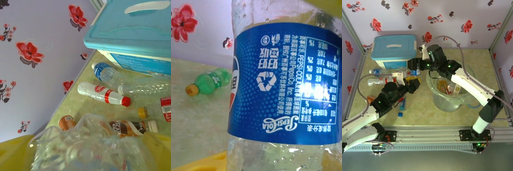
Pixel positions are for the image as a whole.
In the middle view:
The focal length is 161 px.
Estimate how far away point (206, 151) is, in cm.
36.1
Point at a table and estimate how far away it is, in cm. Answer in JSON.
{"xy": [185, 122], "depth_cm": 38.1}
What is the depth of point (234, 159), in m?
0.063
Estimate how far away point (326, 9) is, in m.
0.046
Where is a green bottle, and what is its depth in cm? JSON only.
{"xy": [210, 82], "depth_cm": 45.3}
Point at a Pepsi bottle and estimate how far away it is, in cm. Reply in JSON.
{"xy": [286, 86], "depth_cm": 5.6}
